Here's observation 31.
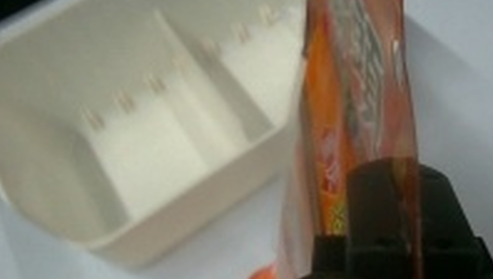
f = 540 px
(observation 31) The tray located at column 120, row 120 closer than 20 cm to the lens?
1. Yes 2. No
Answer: 2. No
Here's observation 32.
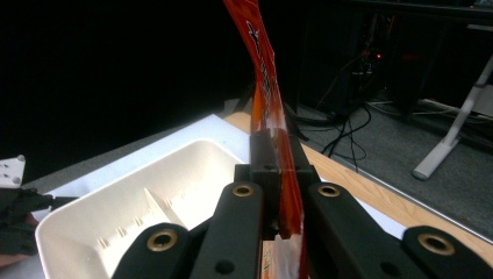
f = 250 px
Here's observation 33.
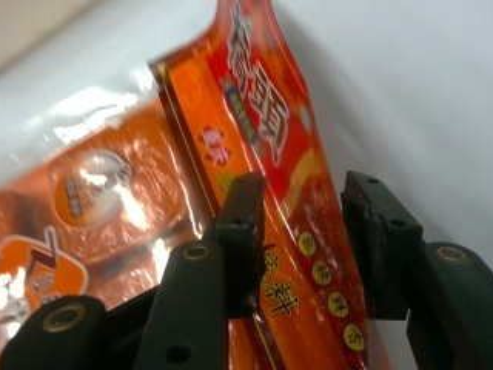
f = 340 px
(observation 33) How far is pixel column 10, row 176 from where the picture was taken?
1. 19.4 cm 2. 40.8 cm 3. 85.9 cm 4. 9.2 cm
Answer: 1. 19.4 cm
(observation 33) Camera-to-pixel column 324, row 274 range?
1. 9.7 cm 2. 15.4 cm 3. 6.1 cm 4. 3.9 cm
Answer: 1. 9.7 cm
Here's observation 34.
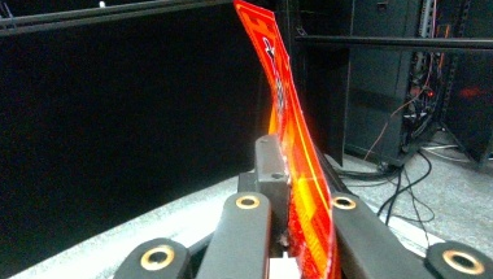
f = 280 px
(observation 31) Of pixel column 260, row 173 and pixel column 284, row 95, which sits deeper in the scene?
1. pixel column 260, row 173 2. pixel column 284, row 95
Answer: 2. pixel column 284, row 95
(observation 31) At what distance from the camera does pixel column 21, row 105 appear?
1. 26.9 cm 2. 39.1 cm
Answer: 2. 39.1 cm
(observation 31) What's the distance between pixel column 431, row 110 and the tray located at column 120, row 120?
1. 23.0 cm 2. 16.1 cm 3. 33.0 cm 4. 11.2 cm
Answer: 1. 23.0 cm
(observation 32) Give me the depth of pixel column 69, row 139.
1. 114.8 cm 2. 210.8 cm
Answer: 1. 114.8 cm
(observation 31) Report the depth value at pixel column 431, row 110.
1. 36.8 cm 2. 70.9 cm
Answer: 1. 36.8 cm
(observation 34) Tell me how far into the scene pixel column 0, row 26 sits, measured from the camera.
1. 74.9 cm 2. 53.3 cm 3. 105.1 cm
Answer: 1. 74.9 cm
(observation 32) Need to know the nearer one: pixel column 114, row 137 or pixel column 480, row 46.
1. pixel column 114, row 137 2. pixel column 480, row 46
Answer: 1. pixel column 114, row 137
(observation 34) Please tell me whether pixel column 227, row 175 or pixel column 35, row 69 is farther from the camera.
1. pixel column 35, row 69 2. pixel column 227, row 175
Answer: 2. pixel column 227, row 175
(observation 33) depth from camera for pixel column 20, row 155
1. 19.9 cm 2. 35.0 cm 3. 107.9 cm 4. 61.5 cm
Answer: 1. 19.9 cm
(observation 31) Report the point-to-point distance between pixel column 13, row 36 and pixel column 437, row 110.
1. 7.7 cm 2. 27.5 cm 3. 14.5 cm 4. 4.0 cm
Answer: 2. 27.5 cm
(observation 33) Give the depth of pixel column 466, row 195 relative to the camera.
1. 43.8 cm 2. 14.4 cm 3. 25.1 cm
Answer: 2. 14.4 cm
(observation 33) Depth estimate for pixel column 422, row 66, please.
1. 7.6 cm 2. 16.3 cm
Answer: 2. 16.3 cm
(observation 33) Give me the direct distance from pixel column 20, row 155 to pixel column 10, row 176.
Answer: 1.4 cm.
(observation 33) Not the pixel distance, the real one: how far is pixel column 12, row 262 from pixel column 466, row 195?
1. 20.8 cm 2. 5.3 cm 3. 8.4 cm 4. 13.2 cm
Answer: 1. 20.8 cm
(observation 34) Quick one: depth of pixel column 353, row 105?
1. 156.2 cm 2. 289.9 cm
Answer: 1. 156.2 cm
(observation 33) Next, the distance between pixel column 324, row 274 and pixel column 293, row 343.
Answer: 2.8 cm.
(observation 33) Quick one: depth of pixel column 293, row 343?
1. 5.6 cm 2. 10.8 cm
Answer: 2. 10.8 cm
